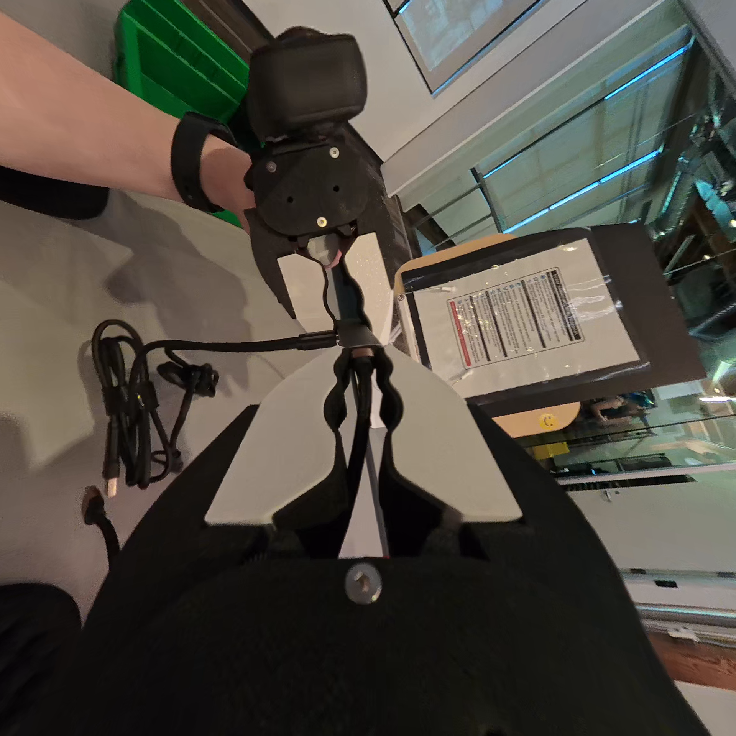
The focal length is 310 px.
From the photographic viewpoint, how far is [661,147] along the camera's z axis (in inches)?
161.24

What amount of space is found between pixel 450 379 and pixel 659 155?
6.052 meters

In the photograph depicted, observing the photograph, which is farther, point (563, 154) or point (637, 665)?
point (563, 154)

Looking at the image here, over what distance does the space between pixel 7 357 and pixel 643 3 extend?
3.908 m

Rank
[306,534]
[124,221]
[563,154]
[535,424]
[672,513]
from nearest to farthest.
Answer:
[306,534], [124,221], [535,424], [672,513], [563,154]

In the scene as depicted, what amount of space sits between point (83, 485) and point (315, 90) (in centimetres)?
32.9

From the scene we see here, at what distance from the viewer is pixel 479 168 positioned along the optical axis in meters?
3.810

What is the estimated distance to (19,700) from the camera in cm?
19.3

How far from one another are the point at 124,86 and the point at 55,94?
20.2 centimetres

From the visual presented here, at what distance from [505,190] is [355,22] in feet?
9.547

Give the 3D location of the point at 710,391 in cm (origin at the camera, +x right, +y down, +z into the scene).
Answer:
(500.3, 34.5, 451.6)

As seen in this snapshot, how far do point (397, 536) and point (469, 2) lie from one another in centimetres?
358.7

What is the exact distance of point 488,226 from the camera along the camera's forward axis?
4.826 m

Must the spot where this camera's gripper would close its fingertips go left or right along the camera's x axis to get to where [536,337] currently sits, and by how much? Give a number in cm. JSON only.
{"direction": "right", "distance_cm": 26.7}

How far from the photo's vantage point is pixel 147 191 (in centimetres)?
25.8

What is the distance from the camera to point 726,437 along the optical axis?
3627 mm

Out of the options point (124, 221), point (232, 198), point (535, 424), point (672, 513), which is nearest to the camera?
point (232, 198)

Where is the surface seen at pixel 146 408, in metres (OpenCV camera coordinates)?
(-0.194, 0.035, 0.271)

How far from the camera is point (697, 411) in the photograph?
4.252 metres

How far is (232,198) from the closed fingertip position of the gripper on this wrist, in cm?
18.7

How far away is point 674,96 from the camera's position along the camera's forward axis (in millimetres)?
3417

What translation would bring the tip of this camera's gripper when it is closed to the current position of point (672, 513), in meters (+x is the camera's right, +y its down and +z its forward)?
(3.205, 1.535, 3.107)

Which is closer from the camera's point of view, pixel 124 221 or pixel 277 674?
pixel 277 674

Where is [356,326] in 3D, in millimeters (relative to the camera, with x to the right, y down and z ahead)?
(-8, -29, 218)

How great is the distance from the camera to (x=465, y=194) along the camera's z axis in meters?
3.726

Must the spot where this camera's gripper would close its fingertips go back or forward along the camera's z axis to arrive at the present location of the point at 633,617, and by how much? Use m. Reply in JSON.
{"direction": "back", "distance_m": 0.095}

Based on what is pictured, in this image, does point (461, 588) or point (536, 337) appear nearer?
point (461, 588)
